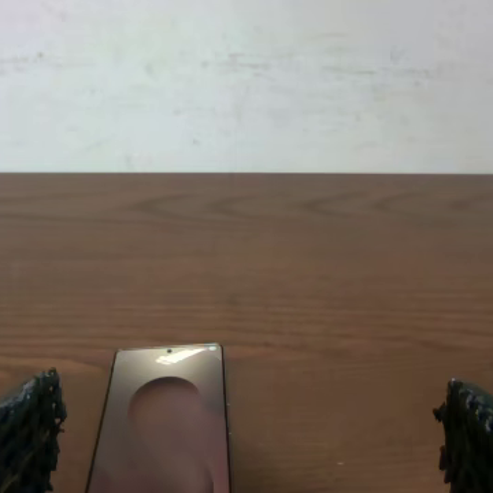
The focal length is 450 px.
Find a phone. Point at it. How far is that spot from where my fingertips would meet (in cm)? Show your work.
Where the fingertips would meet: at (257, 404), depth ≈ 9.5 cm
Phone: at (163, 433), depth ≈ 27.4 cm
Forward = object depth − fingertip depth = 27.4 − 9.5 = 17.9 cm
Right of the fingertips ≈ -6.0 cm
Down from the fingertips ≈ 8.1 cm
Distance = √(forward² + right² + down²) = √(17.9² + (-6.0)² + 8.1²) = 20.5 cm
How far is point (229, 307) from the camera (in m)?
0.380
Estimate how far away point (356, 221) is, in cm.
53.0
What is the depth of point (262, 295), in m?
0.398
